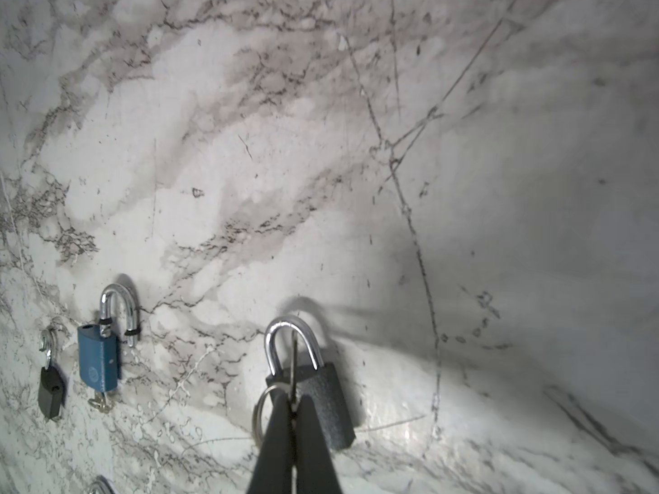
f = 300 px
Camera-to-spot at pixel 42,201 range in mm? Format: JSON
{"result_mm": 232}
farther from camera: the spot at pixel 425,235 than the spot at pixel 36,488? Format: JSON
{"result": false}
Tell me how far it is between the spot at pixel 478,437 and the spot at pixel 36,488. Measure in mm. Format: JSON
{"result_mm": 455}
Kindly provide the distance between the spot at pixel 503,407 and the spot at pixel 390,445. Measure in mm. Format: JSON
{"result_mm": 43}
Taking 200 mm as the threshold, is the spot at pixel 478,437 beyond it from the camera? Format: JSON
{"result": false}
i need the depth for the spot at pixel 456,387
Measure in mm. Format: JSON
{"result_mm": 107}
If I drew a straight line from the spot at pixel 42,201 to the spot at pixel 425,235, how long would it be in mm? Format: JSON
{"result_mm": 306}
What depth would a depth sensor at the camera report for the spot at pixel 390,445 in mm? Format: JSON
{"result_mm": 119}
